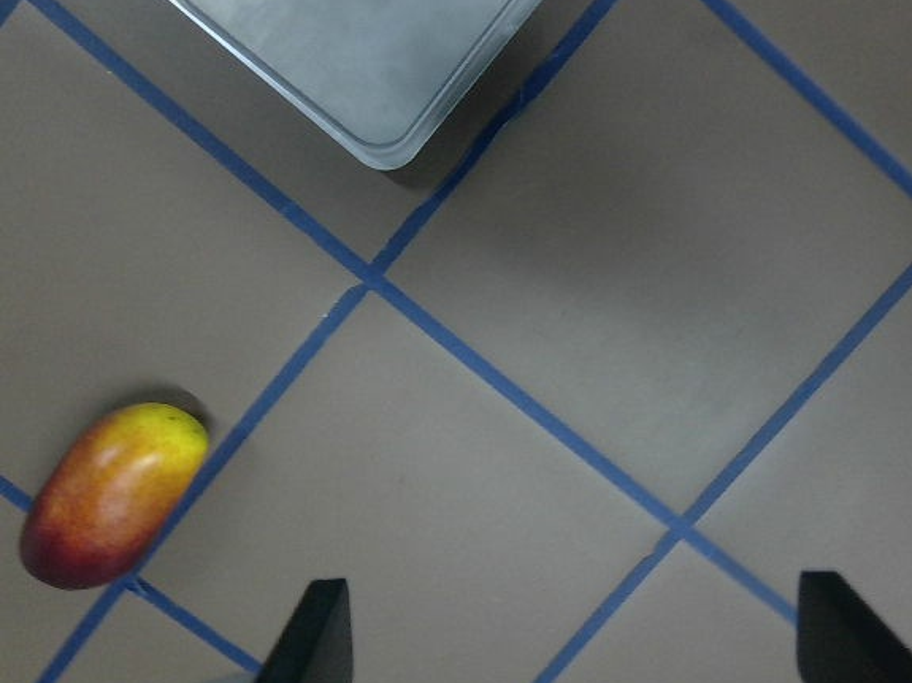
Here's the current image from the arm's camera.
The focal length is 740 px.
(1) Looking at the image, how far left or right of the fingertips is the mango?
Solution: left by 0.228 m
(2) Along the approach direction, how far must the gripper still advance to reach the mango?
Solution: approximately 0.214 m
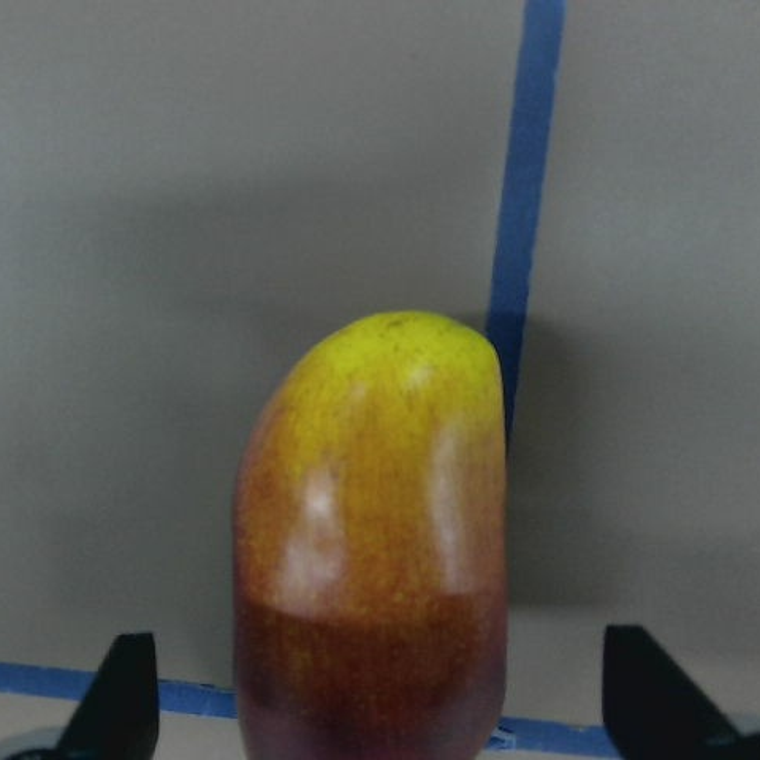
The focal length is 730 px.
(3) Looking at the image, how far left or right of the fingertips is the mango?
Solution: left by 0.002 m
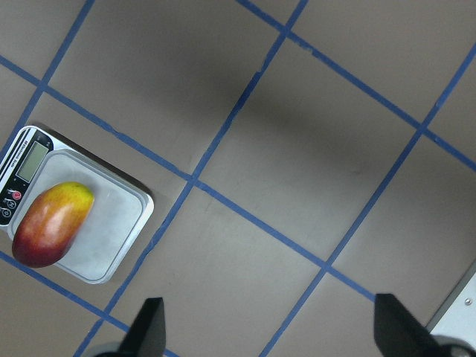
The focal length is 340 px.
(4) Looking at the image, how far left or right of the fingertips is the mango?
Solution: left by 0.231 m
